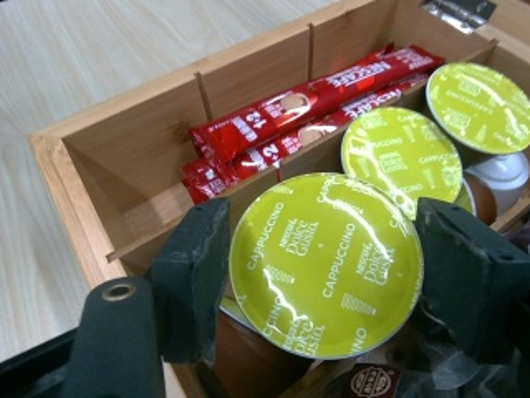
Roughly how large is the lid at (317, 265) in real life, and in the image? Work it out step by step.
Physical size ≈ 4.6 cm
Edges: (231, 265), (421, 265)
Size in pixels = 421 - 231 = 190 px
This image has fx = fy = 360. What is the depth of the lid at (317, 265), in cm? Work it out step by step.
Distance = focal length × physical size / size in pixels = 360 × 4.6 / 190 = 8.7 cm
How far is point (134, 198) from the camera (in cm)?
20.6
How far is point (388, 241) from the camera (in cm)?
8.8
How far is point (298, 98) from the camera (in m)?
0.19
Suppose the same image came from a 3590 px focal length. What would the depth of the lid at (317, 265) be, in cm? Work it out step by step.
Distance = focal length × physical size / size in pixels = 3590 × 4.6 / 190 = 86.9 cm
